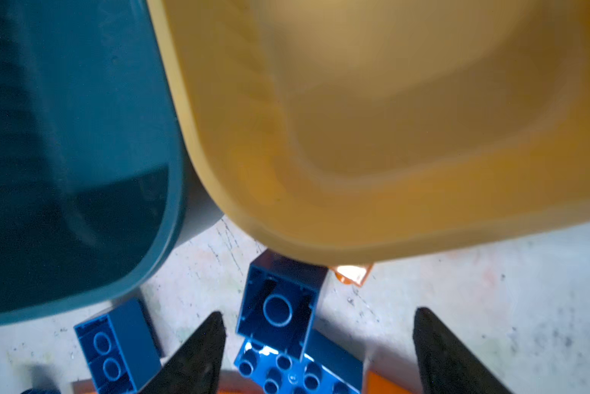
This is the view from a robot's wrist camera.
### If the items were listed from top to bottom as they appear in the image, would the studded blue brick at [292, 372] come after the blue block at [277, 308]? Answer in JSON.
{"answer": "yes"}

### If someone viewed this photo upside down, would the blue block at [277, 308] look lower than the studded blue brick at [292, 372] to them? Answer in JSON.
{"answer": "yes"}

